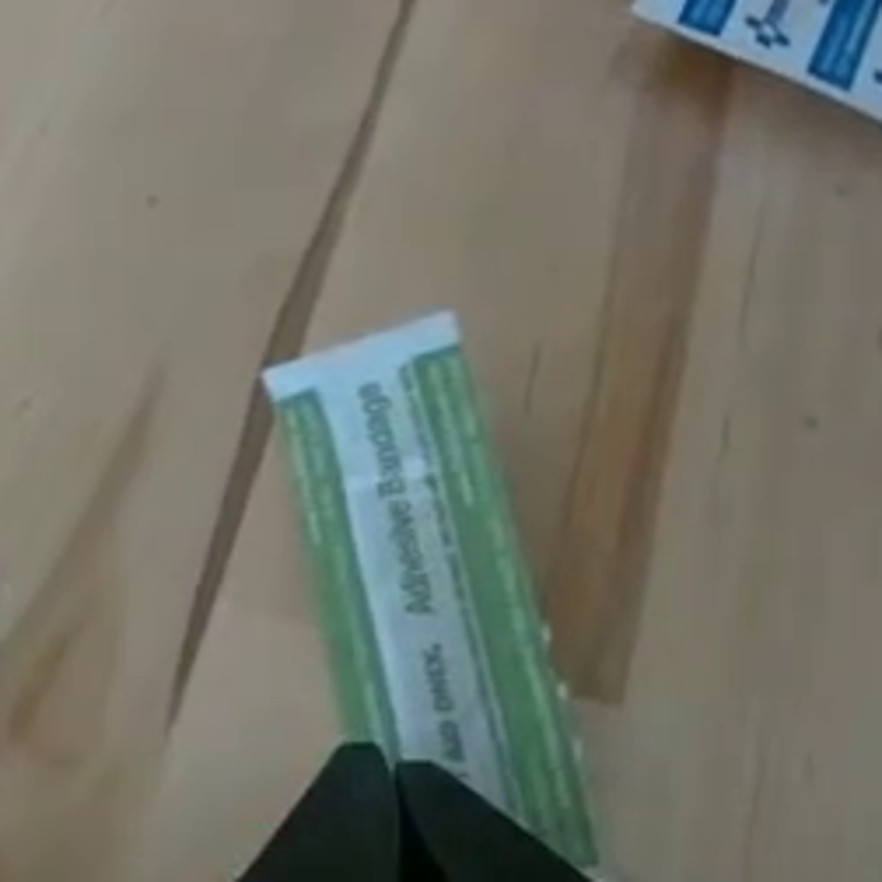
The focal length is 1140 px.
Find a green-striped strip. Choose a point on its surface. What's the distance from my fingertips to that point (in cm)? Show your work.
Where the fingertips would meet: pixel (405, 806), depth: about 11.0 cm
Green-striped strip: pixel (428, 551), depth: about 11.9 cm
Forward = object depth - fingertip depth = 11.9 - 11.0 = 0.9 cm
Right of the fingertips: about 0.3 cm
Down from the fingertips: about -2.5 cm
Distance = sqrt(forward^2 + right^2 + down^2) = sqrt(0.9^2 + 0.3^2 + (-2.5)^2) = 2.7 cm
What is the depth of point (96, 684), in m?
0.114
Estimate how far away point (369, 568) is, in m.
0.119
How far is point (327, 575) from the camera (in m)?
0.119
